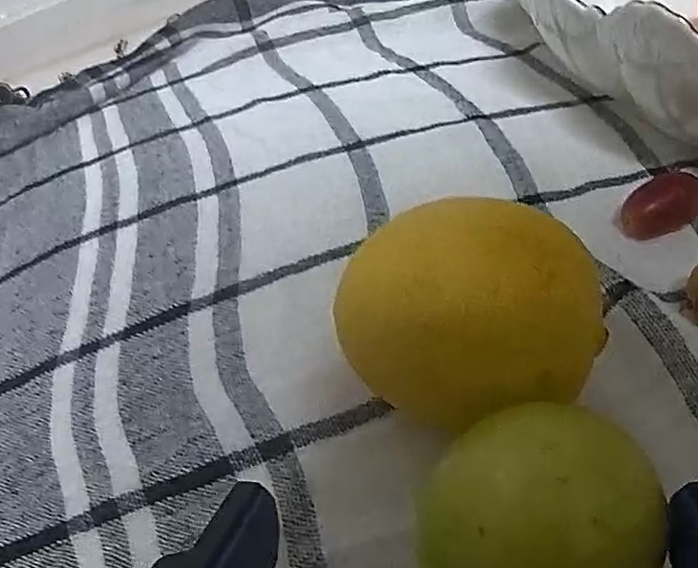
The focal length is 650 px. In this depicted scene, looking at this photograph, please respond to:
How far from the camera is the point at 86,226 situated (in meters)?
0.249

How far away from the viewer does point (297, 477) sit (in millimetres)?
153

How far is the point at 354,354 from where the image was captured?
0.462 ft

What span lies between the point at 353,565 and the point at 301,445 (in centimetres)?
3.6

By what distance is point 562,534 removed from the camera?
92mm

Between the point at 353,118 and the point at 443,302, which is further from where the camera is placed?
the point at 353,118

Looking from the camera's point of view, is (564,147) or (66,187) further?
(66,187)

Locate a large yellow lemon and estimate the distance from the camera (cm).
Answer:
(469,306), 12.4 cm

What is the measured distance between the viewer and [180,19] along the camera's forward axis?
366 mm

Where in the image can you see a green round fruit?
[540,532]

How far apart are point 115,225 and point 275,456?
0.132 m

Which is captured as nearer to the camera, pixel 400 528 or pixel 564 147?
pixel 400 528

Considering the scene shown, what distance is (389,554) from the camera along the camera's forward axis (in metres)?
0.135

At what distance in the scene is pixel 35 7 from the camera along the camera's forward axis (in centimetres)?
39.0

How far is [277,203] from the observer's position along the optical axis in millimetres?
238

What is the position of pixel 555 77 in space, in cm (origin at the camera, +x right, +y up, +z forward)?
(9.7, 10.2, 29.0)

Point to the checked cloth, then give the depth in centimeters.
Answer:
[60,345], 20.1 centimeters

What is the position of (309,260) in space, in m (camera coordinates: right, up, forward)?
(-0.013, 0.008, 0.212)

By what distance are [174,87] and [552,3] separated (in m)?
0.208

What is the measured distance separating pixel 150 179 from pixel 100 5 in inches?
8.93
